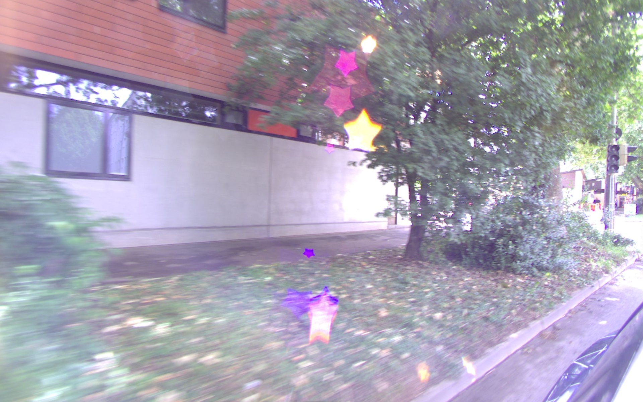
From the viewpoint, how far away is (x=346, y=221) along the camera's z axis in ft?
40.7

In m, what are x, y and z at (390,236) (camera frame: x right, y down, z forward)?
(2.56, 1.30, 11.60)

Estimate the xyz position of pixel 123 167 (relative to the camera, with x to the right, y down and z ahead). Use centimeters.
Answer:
(-455, -67, 782)

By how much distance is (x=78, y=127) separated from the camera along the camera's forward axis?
723cm

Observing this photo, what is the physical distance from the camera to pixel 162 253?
7251 mm

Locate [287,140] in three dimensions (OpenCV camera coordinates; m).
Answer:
(-0.94, -1.74, 10.64)

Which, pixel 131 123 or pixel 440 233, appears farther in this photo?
pixel 131 123

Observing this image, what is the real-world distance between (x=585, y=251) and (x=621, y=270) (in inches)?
44.8

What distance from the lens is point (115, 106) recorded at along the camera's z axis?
8.70 m

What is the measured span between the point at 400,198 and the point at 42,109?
23.8 ft

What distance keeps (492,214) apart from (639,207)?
35926 millimetres

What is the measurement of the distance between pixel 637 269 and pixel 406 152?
6.32 metres

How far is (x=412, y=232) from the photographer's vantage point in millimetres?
7055

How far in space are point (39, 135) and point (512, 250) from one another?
933cm

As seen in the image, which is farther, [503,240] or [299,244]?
[299,244]

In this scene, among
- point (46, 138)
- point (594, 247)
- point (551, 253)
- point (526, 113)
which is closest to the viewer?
point (526, 113)

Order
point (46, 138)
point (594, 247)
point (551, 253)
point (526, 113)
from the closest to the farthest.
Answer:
point (526, 113) < point (551, 253) < point (46, 138) < point (594, 247)

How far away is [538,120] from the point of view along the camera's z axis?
482 centimetres

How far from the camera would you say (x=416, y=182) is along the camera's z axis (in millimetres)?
5522

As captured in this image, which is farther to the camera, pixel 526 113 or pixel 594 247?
pixel 594 247

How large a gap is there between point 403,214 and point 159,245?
19.7ft

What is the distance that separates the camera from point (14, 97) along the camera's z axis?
646 centimetres

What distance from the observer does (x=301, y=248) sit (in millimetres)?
8686
